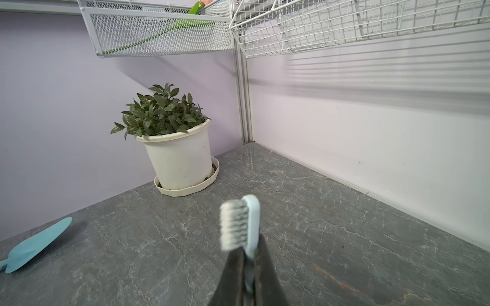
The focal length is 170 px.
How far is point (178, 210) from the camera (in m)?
0.356
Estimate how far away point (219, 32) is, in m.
0.395
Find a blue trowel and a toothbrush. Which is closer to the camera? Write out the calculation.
Blue trowel: at (43, 237), depth ≈ 30.7 cm
Toothbrush: at (240, 212), depth ≈ 7.5 cm
Comparison: 7.5 < 30.7
Closer: toothbrush
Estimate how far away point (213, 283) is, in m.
0.229
